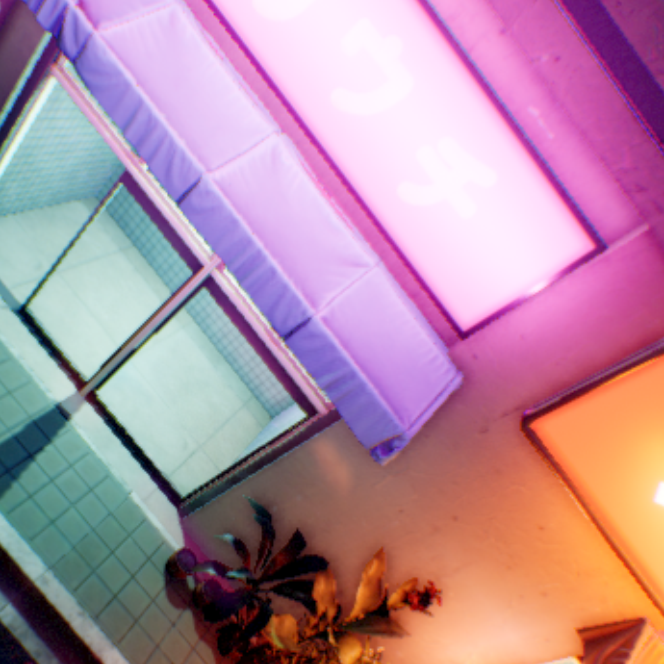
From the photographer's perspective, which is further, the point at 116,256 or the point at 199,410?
the point at 116,256

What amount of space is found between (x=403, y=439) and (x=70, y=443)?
151 inches

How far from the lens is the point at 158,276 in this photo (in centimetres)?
968

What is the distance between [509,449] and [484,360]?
0.84 meters

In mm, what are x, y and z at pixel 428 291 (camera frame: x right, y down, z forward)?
(722, -281, 5209)

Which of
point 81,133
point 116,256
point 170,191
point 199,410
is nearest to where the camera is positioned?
point 170,191

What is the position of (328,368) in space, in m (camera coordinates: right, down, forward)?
(-0.05, 0.30, 4.91)

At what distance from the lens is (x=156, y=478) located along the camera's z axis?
23.4ft

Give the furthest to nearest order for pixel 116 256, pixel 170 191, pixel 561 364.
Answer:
pixel 116 256
pixel 561 364
pixel 170 191

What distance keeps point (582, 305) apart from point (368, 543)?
301 cm

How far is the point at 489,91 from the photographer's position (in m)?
4.73

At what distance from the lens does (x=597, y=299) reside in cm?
509

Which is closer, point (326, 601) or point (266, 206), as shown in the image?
point (266, 206)

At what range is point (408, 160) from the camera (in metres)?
4.98

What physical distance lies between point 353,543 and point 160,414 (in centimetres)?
314

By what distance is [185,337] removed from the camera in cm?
930

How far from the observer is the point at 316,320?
15.8 feet

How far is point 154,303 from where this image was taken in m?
9.21

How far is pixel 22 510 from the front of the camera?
5.51 metres

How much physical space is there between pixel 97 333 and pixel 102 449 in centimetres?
177

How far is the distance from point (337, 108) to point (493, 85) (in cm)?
113

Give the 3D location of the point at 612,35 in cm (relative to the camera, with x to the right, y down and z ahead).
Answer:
(162, -171, 440)
